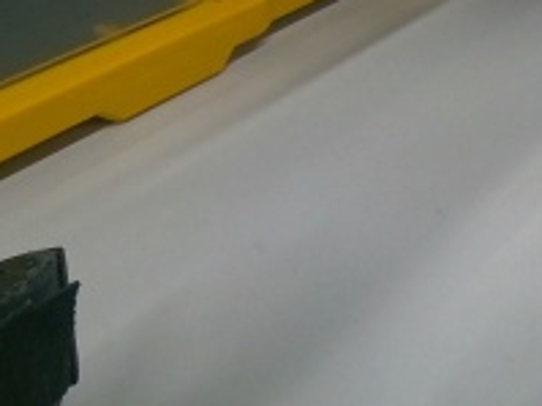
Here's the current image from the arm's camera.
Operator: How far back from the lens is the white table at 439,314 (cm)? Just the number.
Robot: 16.4
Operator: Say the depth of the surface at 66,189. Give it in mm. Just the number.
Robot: 206
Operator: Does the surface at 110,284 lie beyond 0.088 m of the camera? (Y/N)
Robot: Y
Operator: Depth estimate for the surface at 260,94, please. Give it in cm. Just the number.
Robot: 24.3
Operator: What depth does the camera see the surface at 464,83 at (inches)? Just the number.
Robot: 9.7
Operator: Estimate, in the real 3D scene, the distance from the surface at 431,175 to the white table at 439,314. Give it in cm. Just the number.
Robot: 5.9
